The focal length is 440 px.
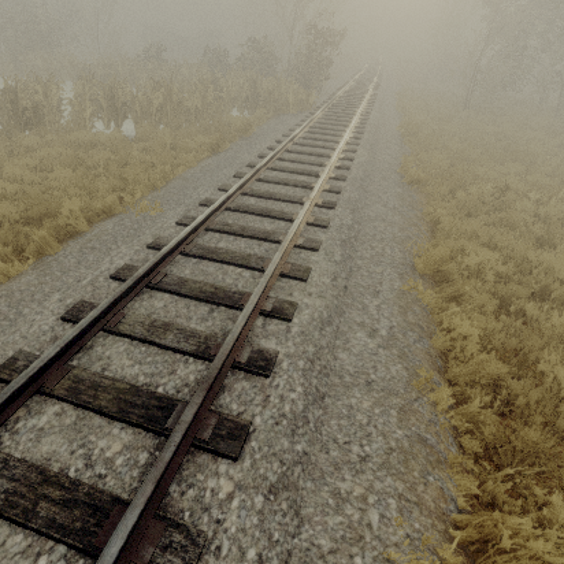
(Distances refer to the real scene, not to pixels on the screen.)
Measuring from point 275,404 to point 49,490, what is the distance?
2.00 metres

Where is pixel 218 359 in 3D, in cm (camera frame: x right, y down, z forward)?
(-64, 75, 426)

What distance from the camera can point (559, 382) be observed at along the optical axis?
5282 mm

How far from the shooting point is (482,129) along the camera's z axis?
19431 millimetres

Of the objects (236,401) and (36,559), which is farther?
(236,401)

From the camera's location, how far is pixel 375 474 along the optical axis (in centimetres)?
388

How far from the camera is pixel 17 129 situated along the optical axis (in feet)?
45.2

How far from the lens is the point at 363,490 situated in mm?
3720

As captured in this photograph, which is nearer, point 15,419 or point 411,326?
point 15,419

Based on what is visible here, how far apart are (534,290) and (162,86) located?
49.4ft

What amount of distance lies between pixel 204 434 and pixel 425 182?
430 inches

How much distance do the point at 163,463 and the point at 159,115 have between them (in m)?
14.7

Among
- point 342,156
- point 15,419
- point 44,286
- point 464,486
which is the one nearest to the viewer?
point 15,419

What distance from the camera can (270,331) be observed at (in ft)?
16.9

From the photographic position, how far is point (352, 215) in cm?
890

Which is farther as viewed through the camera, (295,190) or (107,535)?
(295,190)

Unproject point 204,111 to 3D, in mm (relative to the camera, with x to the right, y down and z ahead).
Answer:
(-3165, -6889, 17138)

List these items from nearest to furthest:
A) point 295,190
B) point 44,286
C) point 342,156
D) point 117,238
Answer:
point 44,286, point 117,238, point 295,190, point 342,156

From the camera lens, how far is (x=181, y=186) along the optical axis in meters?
9.68

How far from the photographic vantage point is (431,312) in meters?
6.54

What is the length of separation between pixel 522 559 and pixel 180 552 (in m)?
2.51

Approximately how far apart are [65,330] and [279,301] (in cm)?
259

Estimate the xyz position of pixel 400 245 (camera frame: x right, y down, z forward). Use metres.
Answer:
(2.07, -0.67, 8.16)
